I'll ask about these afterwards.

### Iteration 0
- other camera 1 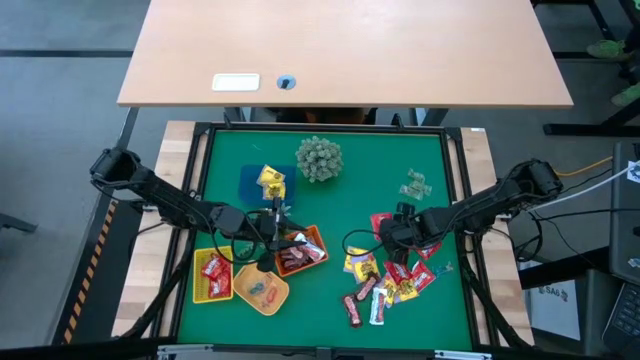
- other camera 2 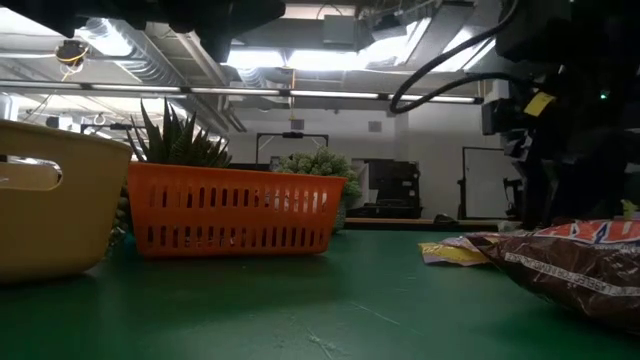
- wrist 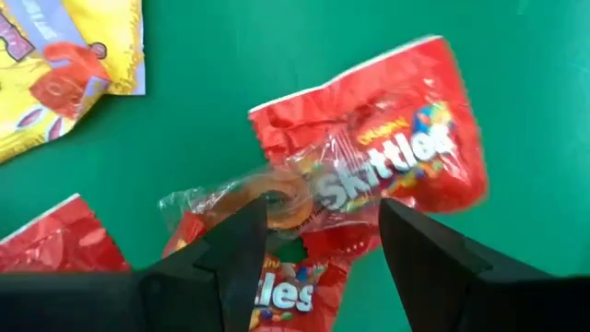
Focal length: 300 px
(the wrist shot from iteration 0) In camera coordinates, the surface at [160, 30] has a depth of 109 mm.

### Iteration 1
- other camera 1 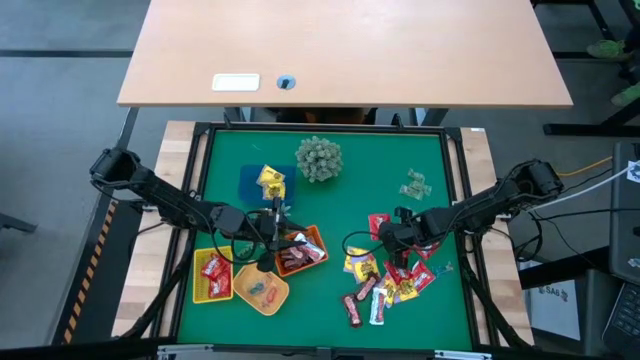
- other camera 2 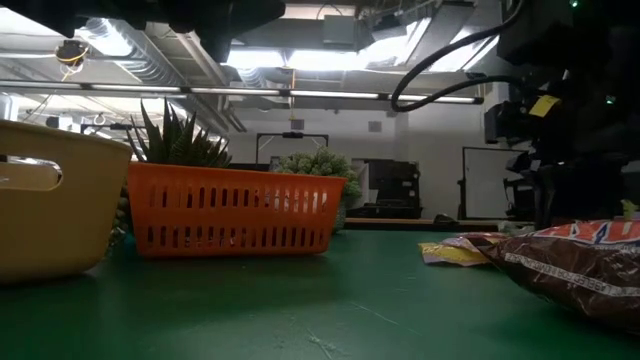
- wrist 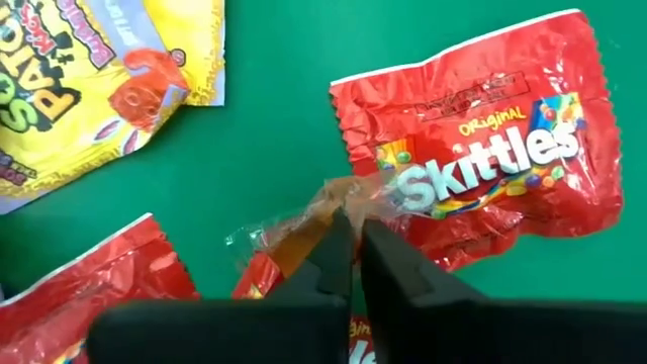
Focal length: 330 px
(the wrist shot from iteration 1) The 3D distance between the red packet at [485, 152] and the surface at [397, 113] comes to 30 mm.
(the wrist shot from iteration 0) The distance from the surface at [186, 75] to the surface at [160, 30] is 18 mm.
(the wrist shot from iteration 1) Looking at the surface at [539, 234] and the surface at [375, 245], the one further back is the surface at [539, 234].
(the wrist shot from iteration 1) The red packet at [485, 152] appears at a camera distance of 102 mm.
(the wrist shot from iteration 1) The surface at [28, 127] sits 96 mm from the camera.
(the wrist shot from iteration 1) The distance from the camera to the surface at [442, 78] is 106 mm.
